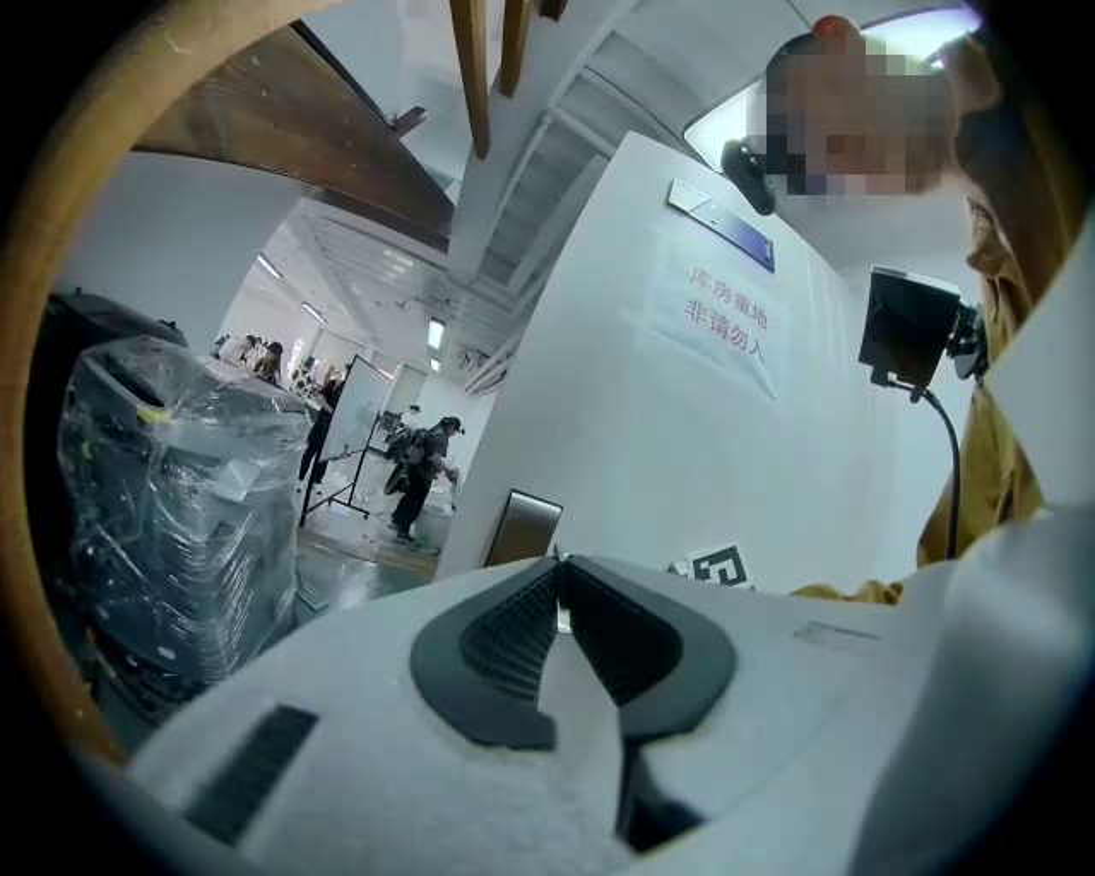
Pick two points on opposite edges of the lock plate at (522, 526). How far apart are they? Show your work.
True size ~ 7.0 cm
Edge pixels: (498, 526), (551, 545)
Size in the image = sqrt((551 - 498)**2 + (545 - 526)**2) = 56 px
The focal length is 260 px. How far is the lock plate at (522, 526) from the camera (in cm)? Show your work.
Depth = focal length * true size / size in the image = 260 * 7.0 / 56 = 32.5 cm
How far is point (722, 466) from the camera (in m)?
0.35
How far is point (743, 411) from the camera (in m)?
0.36
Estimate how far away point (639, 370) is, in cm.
34.5
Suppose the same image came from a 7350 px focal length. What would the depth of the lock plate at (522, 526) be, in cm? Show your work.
Depth = focal length * true size / size in the image = 7350 * 7.0 / 56 = 918.8 cm
